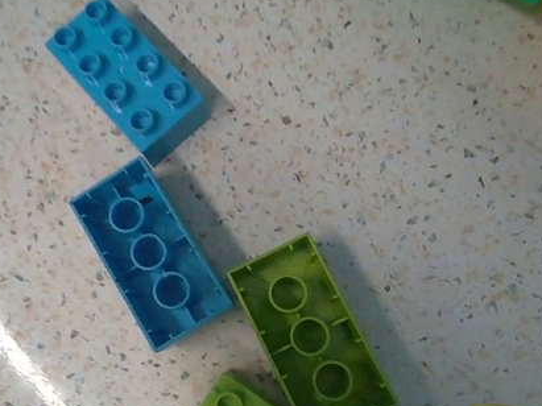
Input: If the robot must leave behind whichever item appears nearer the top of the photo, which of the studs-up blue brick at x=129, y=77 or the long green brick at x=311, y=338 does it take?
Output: the long green brick
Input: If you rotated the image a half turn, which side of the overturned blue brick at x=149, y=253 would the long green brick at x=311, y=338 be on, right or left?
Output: left
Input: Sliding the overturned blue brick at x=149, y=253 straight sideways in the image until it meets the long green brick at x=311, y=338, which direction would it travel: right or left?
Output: right
